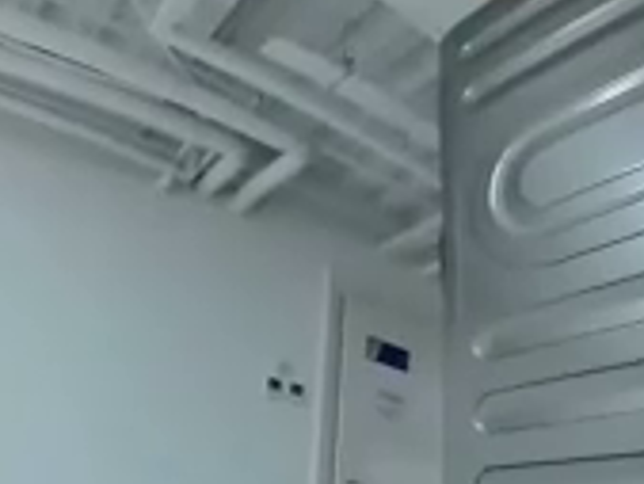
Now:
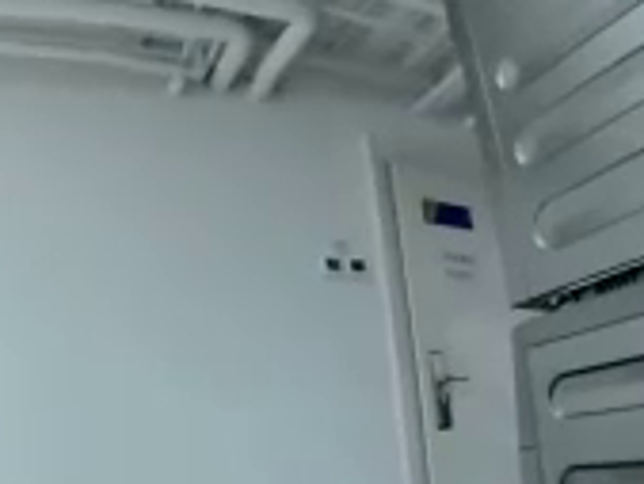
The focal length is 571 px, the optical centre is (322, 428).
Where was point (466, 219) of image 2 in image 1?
[404, 361]
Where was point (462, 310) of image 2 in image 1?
[386, 447]
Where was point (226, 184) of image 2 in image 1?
[190, 288]
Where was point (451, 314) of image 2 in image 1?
[374, 449]
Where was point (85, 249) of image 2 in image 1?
[41, 324]
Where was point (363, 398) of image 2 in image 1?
out of view
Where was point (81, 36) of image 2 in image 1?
[86, 112]
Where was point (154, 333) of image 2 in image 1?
[90, 421]
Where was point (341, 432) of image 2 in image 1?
out of view
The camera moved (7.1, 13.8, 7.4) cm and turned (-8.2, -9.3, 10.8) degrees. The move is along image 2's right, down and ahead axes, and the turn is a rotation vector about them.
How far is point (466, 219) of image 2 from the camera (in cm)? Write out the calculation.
In image 1: (404, 361)
Lens distortion: too large to triangulate
Depth ~ 243.5 cm
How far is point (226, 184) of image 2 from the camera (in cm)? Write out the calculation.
In image 1: (190, 288)
Lens distortion: too large to triangulate
Depth ~ 197.9 cm
